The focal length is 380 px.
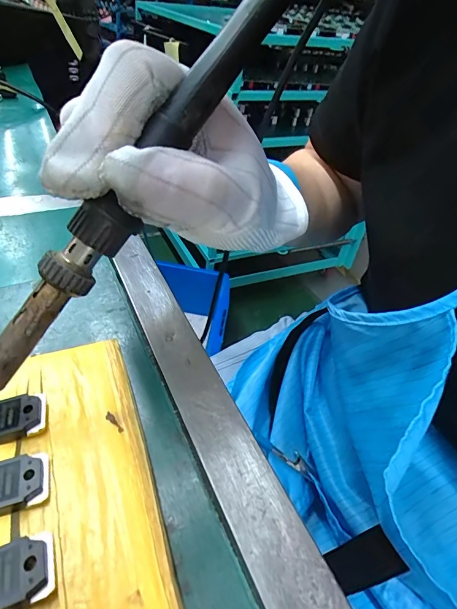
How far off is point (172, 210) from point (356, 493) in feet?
0.849

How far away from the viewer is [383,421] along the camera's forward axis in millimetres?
232

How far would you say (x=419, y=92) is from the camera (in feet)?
0.649

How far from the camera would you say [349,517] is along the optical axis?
287 millimetres

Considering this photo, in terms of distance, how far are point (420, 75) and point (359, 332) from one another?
0.144 meters

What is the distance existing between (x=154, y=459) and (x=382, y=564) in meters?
0.178

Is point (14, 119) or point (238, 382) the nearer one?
point (238, 382)

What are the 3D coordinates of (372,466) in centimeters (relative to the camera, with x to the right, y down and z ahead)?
(8.1, 9.0, 23.6)

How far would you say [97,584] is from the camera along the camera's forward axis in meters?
0.117

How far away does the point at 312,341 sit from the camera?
37.7cm

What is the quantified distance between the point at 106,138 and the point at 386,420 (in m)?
0.208

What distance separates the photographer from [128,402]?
15.9cm

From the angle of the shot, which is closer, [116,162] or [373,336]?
[116,162]

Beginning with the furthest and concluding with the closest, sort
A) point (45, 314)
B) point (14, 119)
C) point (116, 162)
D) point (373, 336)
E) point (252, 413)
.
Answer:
1. point (14, 119)
2. point (252, 413)
3. point (373, 336)
4. point (45, 314)
5. point (116, 162)

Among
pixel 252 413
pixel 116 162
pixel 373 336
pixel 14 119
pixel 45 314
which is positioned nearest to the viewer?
pixel 116 162

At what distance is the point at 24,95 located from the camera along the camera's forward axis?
1.436ft

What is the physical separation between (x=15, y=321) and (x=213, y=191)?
0.081 metres

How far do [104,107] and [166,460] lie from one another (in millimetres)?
133

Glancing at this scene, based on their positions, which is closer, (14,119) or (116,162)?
(116,162)

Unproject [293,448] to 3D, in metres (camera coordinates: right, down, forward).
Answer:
(0.052, 0.116, 0.335)

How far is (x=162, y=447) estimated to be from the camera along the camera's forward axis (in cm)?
16.3

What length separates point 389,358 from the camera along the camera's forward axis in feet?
0.735

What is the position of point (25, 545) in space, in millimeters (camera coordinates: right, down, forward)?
(-58, 68, 115)
